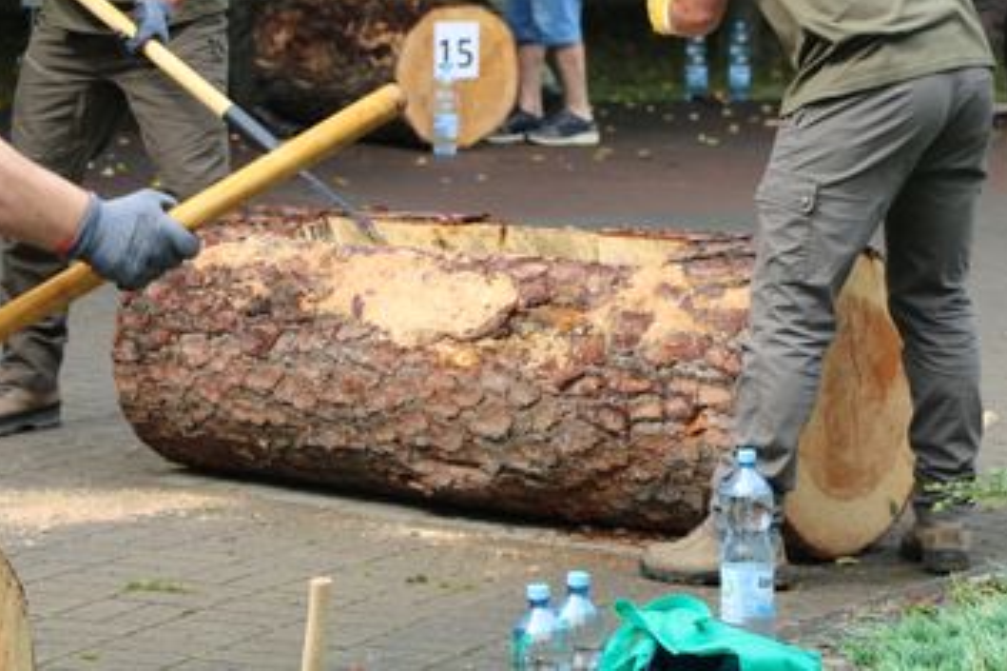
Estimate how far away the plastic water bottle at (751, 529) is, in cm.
682.0
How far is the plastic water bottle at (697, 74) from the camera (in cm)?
1829.7
